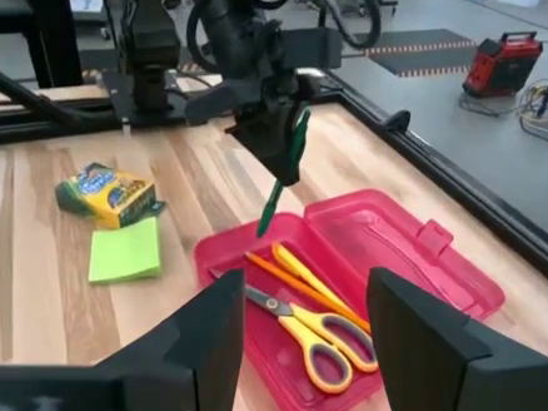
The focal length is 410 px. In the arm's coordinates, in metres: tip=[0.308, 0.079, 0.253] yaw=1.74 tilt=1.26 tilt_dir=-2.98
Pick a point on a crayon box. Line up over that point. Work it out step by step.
Crayon box: at (106, 193)
Spot straight below the gripper: below the picture
Gap right in the picture ≈ -0.195 m
Gap up in the picture ≈ 0.329 m
Picture right, in the arm's axes = (cos(yaw), sin(yaw)) = (cos(1.74), sin(1.74)) = (-0.168, 0.986)
Picture up, in the arm's axes = (-sin(yaw), cos(yaw)) = (-0.986, -0.168)
Move = gap right × picture right + gap up × picture up = -0.195 × (-0.168, 0.986) + 0.329 × (-0.986, -0.168) = (-0.292, -0.248) m
New position = tip + move = (0.308, 0.079) + (-0.292, -0.248) = (0.016, -0.169) m
Distance to move = √((-0.292)² + (-0.248)²) = 0.383 m
Lined up to begin with (within 0.02 m)? 0.383 ≥ 0.02, so no
